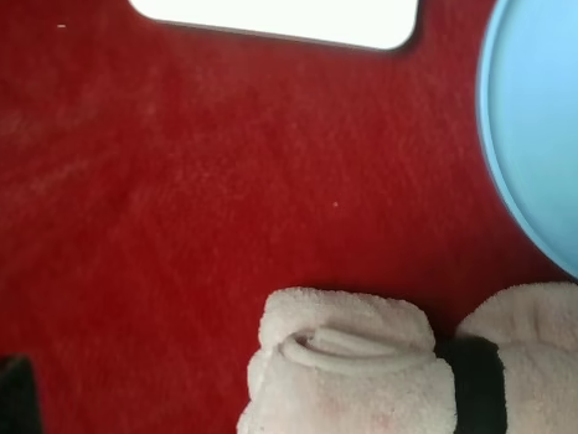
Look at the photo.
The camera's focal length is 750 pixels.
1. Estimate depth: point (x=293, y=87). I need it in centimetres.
Approximately 37 cm
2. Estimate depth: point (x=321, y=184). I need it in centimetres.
Approximately 37 cm
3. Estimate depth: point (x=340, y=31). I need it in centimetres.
Approximately 36 cm
